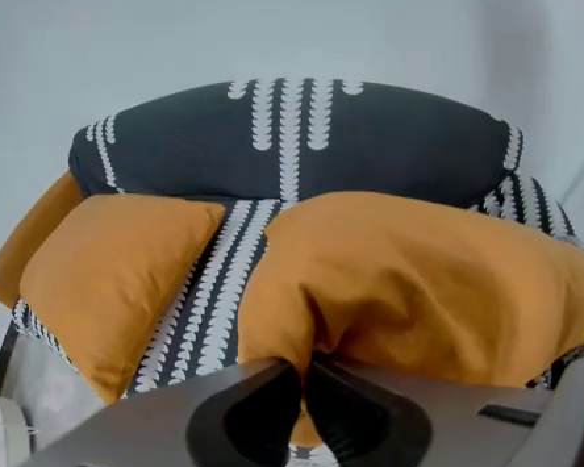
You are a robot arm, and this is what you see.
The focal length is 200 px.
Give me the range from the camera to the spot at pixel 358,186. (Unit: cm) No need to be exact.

48 centimeters

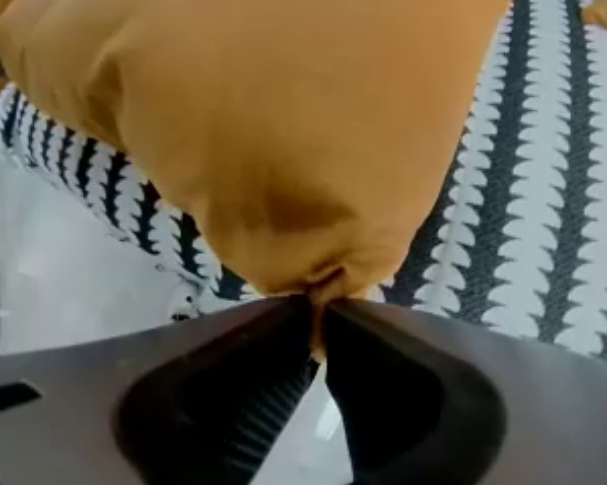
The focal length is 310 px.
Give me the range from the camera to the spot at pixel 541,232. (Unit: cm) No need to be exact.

20 centimeters

